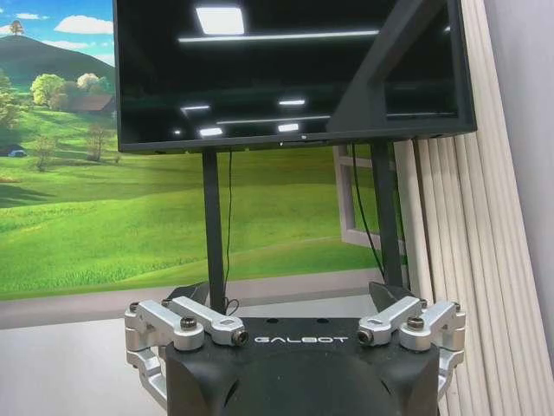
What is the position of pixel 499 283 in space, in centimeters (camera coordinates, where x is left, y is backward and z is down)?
(-68.2, -101.0, 21.9)

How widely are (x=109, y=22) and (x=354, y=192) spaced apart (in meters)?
1.011

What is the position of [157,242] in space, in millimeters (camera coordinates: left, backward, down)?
(365, -1077, 100)

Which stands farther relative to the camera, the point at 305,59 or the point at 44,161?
the point at 44,161

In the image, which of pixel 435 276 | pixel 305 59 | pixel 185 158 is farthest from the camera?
pixel 185 158

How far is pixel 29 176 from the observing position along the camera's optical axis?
3.484 ft

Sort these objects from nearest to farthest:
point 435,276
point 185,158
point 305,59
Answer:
point 305,59, point 435,276, point 185,158

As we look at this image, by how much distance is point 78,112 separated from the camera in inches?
43.15

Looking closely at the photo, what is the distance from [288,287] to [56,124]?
91.5 cm

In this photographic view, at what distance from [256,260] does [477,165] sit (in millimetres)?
751

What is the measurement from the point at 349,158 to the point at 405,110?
11.09 inches

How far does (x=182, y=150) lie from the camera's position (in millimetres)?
905

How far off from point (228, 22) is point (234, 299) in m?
0.802

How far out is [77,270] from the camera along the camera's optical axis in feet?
3.432

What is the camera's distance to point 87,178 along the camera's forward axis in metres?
1.077

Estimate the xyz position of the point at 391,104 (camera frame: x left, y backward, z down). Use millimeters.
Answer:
(-322, -915, -288)

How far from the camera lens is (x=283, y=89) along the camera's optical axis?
2.950 feet

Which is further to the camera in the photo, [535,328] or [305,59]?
[535,328]

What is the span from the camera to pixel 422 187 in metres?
1.036

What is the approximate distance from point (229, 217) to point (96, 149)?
0.482 meters

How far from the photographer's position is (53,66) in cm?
110.5

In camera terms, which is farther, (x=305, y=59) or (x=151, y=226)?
(x=151, y=226)

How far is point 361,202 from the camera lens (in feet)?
3.770
